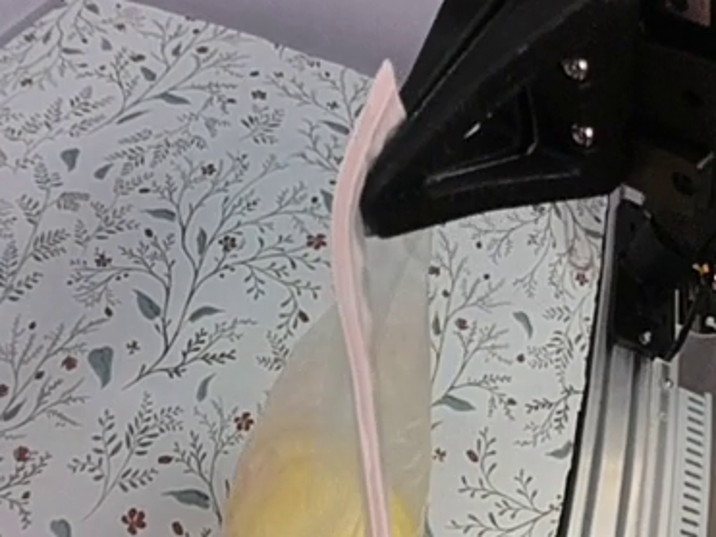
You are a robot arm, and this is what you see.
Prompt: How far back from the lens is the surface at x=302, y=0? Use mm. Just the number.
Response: 766

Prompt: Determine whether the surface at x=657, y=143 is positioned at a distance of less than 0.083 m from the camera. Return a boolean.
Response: False

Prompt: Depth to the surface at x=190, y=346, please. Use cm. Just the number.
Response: 48

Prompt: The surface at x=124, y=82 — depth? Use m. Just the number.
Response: 0.66

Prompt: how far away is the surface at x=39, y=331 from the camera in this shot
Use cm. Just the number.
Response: 46

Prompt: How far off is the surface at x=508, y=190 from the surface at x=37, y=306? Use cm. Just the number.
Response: 42

